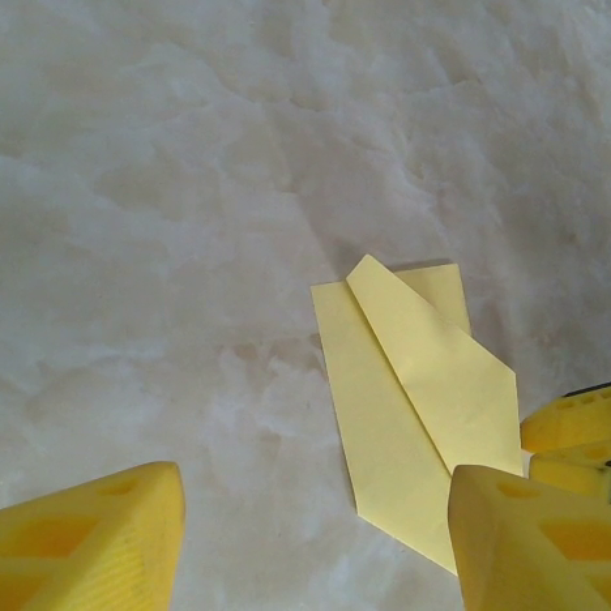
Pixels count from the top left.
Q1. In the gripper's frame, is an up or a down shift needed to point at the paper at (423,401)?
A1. down

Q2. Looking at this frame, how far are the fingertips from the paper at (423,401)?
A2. 17.1 centimeters

